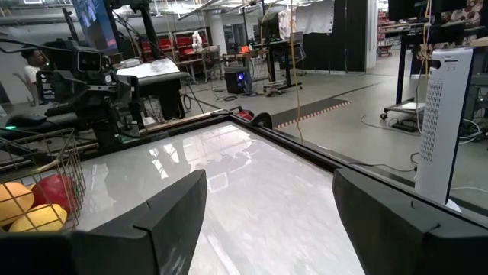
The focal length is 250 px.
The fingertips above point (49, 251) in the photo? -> Yes.
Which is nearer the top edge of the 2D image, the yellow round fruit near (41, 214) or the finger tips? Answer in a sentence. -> The finger tips are closer to the top edge than the yellow round fruit near (41, 214).
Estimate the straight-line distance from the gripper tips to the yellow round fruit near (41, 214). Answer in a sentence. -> The yellow round fruit near (41, 214) lies roughly 40.6cm from the fingertips.
